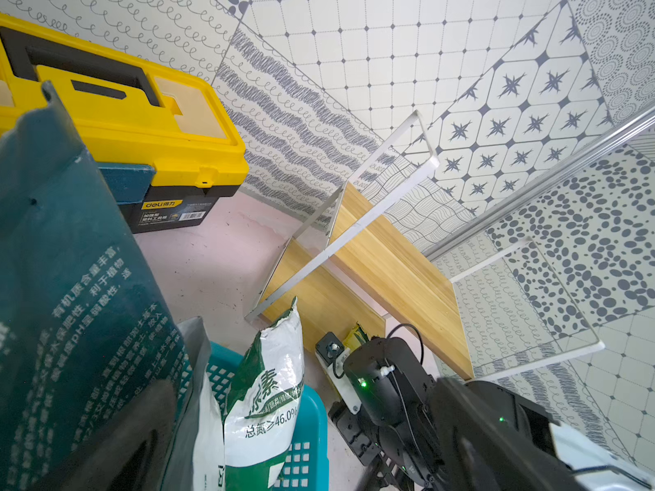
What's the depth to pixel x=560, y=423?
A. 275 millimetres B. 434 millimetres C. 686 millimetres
A

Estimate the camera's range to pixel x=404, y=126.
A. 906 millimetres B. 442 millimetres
B

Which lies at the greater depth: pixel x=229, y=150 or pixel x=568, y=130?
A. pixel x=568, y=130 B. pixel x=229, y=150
A

